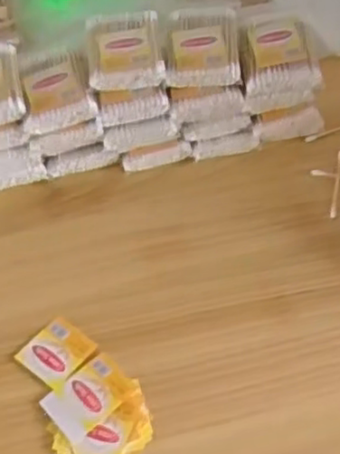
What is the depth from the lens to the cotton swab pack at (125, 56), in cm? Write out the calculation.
Edges: (127, 13), (126, 90)
True span across the line of sight ≈ 6.1 cm
Span in the image = sqrt((127 - 126)^2 + (90 - 13)^2) = 77 px
Focal length ≈ 680 px
Distance = focal length * true span / span in the image = 680 * 6.1 / 77 = 53.9 cm
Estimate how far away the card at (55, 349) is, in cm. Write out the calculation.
Edges: (78, 328), (33, 374)
True span across the line of sight ≈ 4.4 cm
Span in the image = sqrt((78 - 33)^2 + (374 - 328)^2) = 64 px
Distance = focal length * true span / span in the image = 680 * 4.4 / 64 = 46.8 cm
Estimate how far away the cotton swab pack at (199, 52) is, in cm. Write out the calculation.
Edges: (203, 8), (203, 87)
True span across the line of sight ≈ 6.3 cm
Span in the image = 87 - 8 = 79 px
Distance = focal length * true span / span in the image = 680 * 6.3 / 79 = 54.2 cm
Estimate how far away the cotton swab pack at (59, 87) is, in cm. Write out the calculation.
Edges: (55, 50), (55, 131)
True span across the line of sight ≈ 6.3 cm
Span in the image = 131 - 50 = 81 px
Distance = focal length * true span / span in the image = 680 * 6.3 / 81 = 52.9 cm
